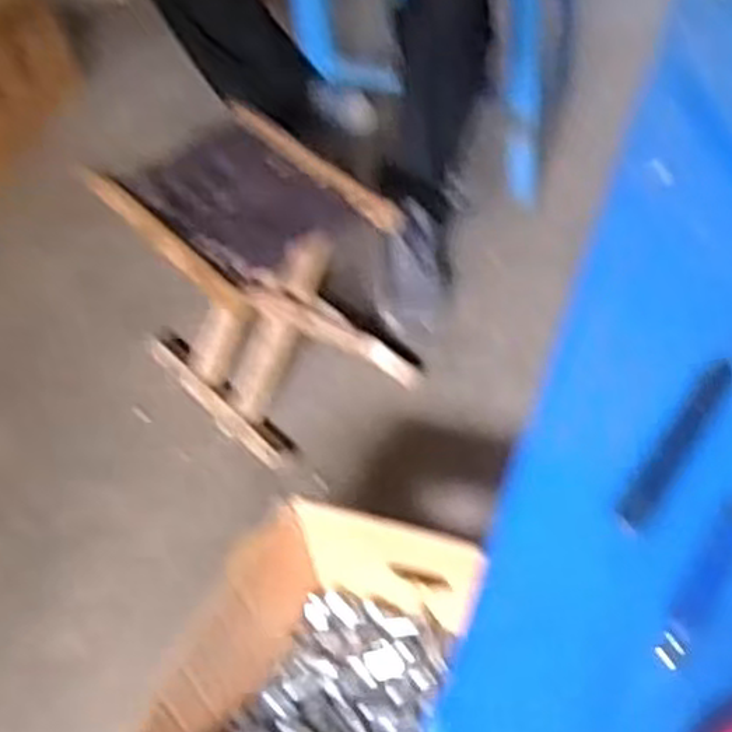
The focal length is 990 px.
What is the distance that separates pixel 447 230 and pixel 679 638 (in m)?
1.217

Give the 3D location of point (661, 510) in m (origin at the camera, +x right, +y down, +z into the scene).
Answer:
(0.158, 0.077, 0.508)

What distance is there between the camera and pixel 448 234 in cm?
162.9

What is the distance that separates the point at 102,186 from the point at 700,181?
817 millimetres

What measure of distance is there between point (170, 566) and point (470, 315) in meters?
0.580

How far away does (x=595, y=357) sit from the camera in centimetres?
61.4

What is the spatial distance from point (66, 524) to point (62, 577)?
0.075m

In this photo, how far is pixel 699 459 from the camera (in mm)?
531

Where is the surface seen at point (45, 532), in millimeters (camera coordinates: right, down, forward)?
(-390, 219, 1326)

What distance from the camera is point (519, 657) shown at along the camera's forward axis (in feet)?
1.535

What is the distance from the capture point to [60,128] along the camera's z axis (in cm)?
206.4

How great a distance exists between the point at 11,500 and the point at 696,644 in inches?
46.64

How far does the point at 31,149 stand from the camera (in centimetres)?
199.4

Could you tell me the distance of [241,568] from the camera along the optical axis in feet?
3.574

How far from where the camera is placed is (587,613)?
0.473 metres

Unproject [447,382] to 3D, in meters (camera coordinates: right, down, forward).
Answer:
(0.124, 0.030, 1.476)

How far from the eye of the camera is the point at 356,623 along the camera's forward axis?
1160 millimetres
